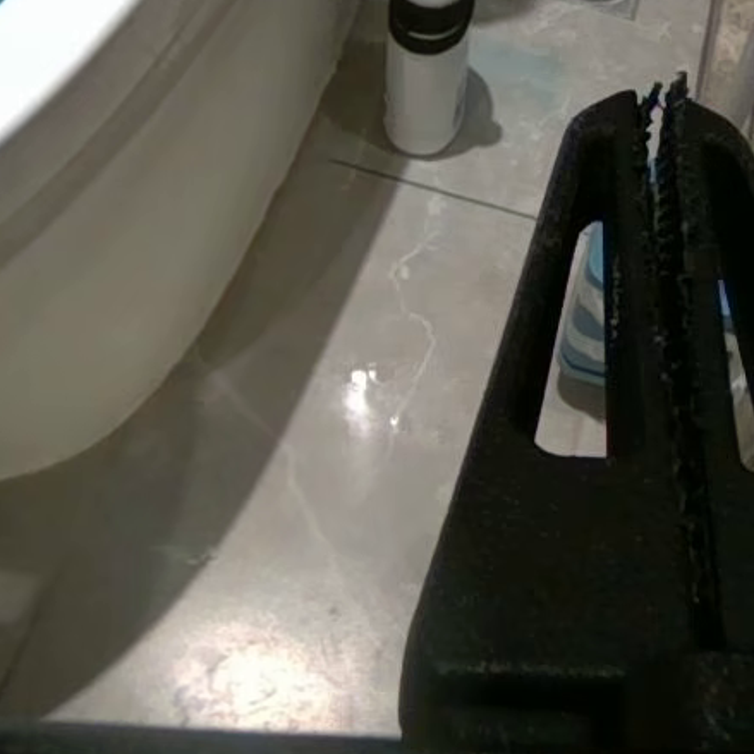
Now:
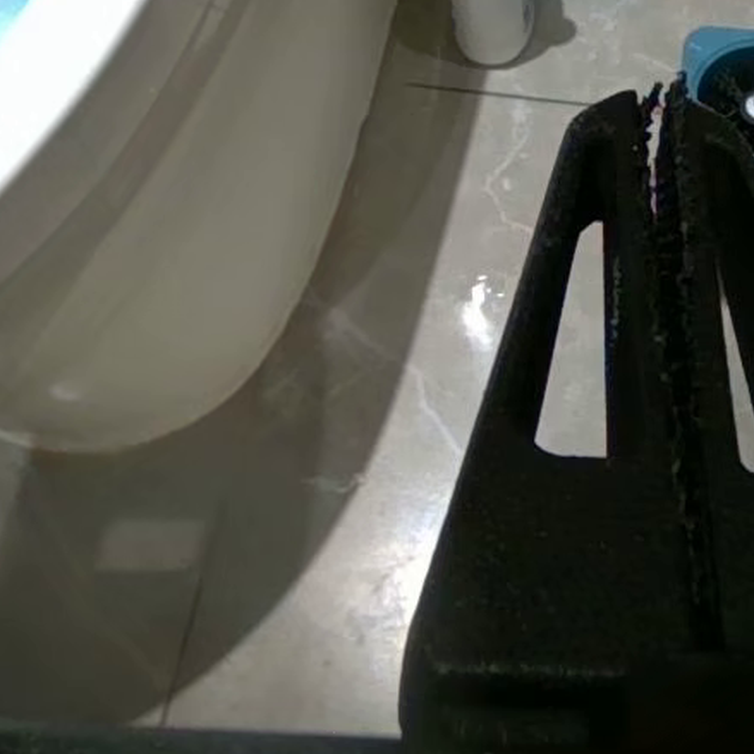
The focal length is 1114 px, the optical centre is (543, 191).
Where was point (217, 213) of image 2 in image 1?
[119, 257]
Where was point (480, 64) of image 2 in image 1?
[403, 152]
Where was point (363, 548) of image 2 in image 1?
[204, 625]
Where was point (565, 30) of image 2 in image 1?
[492, 132]
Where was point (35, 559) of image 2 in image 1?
out of view
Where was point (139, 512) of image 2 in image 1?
out of view
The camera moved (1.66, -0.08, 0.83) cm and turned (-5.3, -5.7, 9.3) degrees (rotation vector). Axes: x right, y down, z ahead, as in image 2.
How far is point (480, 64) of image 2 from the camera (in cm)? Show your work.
Match in image 1: (403, 152)
Lens distortion: small
Corrected for the turn = (403, 152) rotated by (5.3, 5.7, -9.3) degrees = (501, 64)
Parallax in x = 501 - 480 = 21 px
Pixels from centre = 501 - 543 = -42 px
Depth = (focal length * move right - pixels from centre * move ahead) / parallax = (1114 * 1.66 - (-42) * 0.83) / 21 = (1849.24 - (-34.86)) / 21 = 1884.1 / 21 = 89.7 cm
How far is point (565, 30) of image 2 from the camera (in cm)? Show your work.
Match in image 1: (492, 132)
Lens distortion: small
Corrected for the turn = (492, 132) rotated by (5.3, 5.7, -9.3) degrees = (585, 28)
Parallax in x = 585 - 565 = 20 px
Pixels from centre = 585 - 543 = 42 px
Depth = (focal length * move right - pixels from centre * move ahead) / parallax = (1114 * 1.66 - 42 * 0.83) / 20 = (1849.24 - 34.86) / 20 = 1814.38 / 20 = 90.7 cm
